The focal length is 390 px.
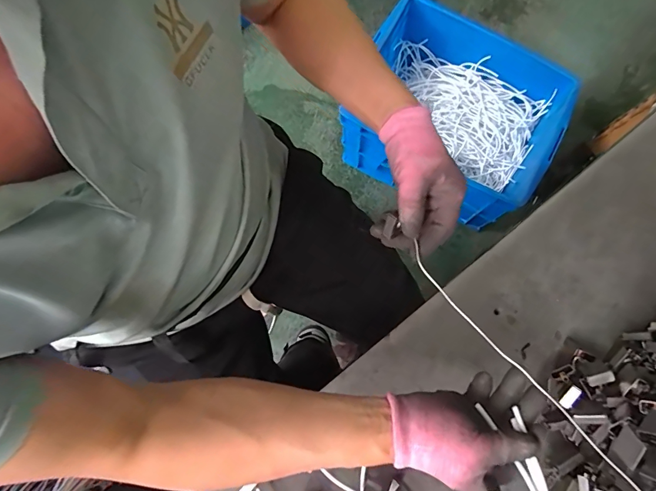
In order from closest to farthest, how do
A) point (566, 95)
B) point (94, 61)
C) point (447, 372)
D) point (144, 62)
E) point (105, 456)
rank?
point (94, 61)
point (144, 62)
point (105, 456)
point (447, 372)
point (566, 95)

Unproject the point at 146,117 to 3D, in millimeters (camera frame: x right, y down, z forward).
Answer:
(-99, -71, 229)

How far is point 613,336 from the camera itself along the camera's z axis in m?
0.463

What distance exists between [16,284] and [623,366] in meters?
0.524

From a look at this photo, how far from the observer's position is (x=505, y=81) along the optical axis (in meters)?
1.092

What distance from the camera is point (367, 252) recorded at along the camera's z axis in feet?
1.854

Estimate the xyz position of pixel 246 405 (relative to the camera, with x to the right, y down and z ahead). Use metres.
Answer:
(-0.066, 0.135, 0.332)

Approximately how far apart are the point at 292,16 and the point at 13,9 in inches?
11.50

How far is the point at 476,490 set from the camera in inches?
11.81

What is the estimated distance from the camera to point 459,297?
1.589 ft

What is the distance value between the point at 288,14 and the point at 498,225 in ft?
3.404

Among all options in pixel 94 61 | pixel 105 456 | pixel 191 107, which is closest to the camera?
pixel 94 61

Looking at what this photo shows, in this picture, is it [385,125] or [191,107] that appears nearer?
[191,107]

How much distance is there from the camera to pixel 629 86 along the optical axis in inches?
50.76

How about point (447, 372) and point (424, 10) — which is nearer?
point (447, 372)

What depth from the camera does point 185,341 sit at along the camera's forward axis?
1.584 ft

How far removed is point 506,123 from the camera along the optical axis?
107.5 cm

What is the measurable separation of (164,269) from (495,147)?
3.384ft

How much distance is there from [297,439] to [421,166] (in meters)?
0.256

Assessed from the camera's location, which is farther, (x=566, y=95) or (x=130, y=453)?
(x=566, y=95)

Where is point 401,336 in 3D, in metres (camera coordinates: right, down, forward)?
(0.096, 0.116, 0.482)

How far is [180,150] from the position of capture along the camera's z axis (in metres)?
0.266

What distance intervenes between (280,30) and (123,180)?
0.265 meters
